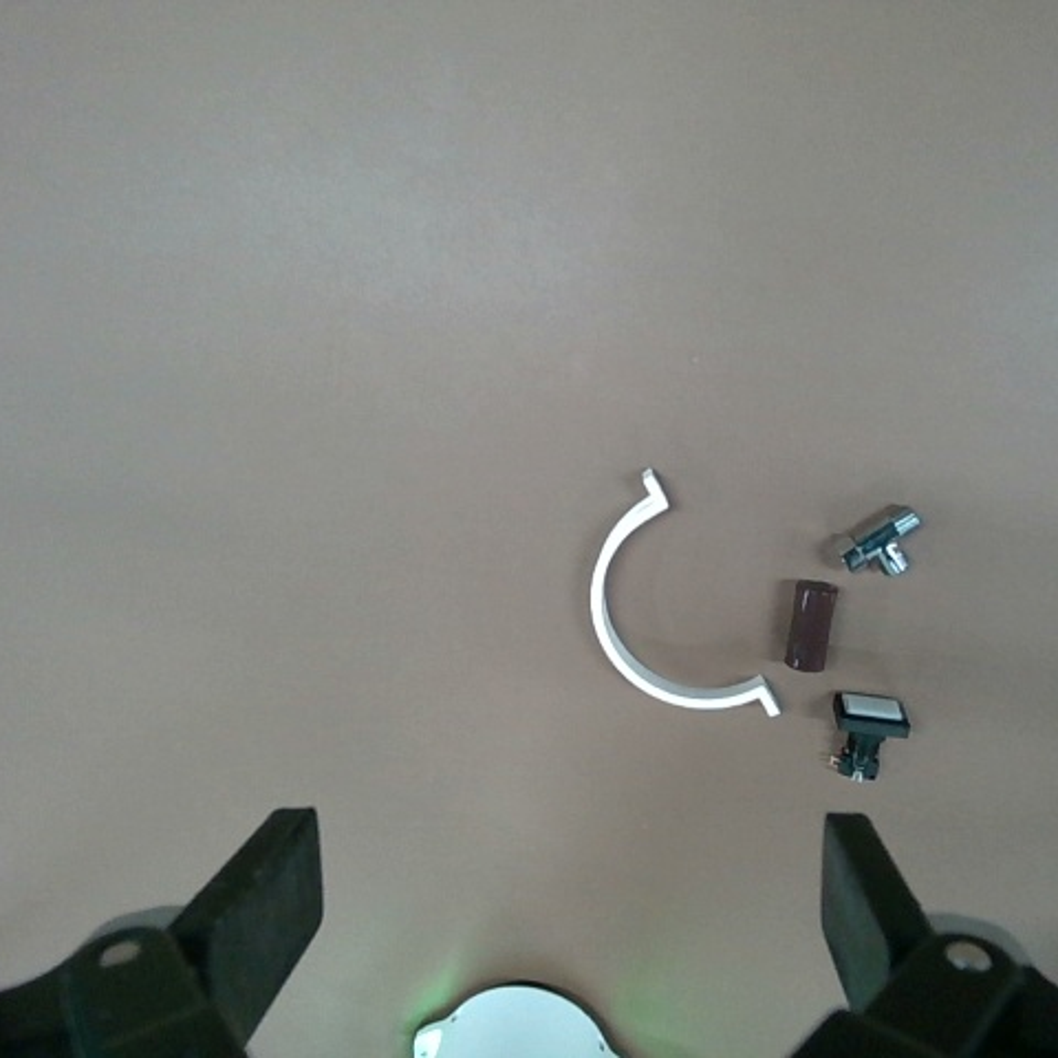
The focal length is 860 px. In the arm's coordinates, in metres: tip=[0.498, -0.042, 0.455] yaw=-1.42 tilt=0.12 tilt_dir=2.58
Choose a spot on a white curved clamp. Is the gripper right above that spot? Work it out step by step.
White curved clamp: at (653, 505)
Going straight down, the gripper lands at: (657, 515)
Gap right in the image ≈ -0.003 m
Gap up in the image ≈ 0.009 m
Image right, in the arm's axes = (cos(yaw), sin(yaw)) = (cos(-1.42), sin(-1.42)) = (0.150, -0.989)
Image up, in the arm's axes = (-sin(yaw), cos(yaw)) = (0.989, 0.150)
Move = gap right · image right + gap up · image up = -0.003 · (0.150, -0.989) + 0.009 · (0.989, 0.150) = (0.008, 0.004) m
Goal = tip + move = (0.498, -0.042) + (0.008, 0.004) = (0.506, -0.038) m
Length of the move = √(0.008² + 0.004²) = 0.009 m
Lined up (within 0.02 m)? 0.009 < 0.02, so yes
